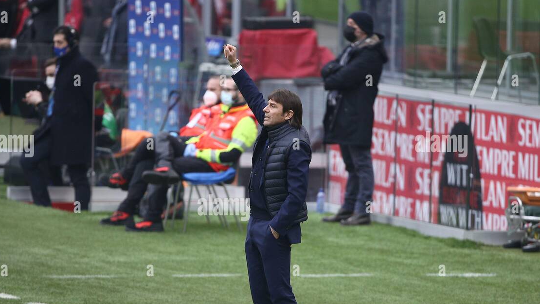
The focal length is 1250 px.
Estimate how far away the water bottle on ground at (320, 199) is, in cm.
1809.4
